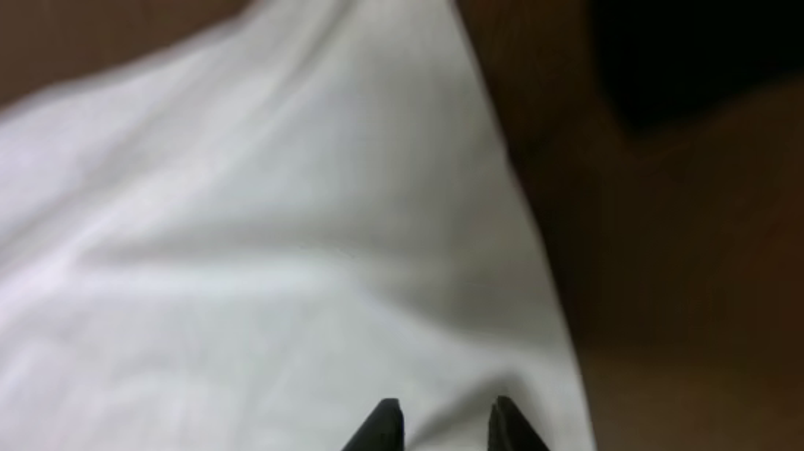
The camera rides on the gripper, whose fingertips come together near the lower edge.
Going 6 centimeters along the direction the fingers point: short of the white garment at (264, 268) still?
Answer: yes
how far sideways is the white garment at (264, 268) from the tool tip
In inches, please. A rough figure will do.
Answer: Just about 3 inches left.
